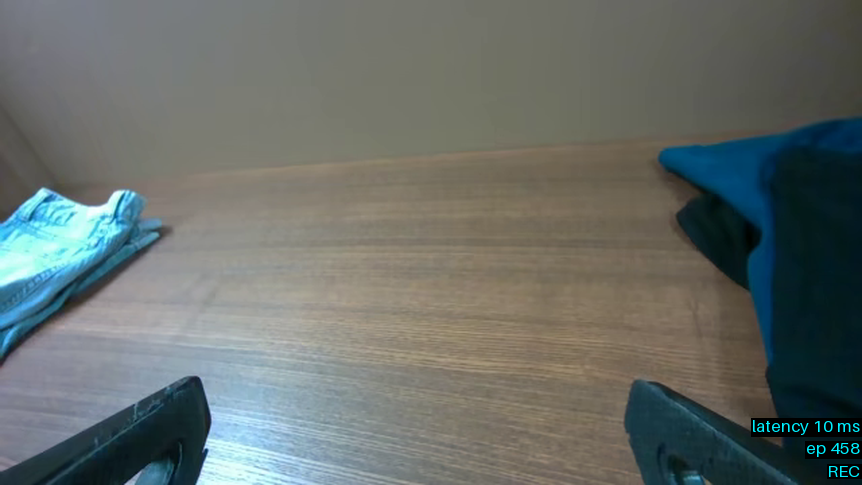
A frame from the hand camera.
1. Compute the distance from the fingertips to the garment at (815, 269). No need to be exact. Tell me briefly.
roughly 319mm
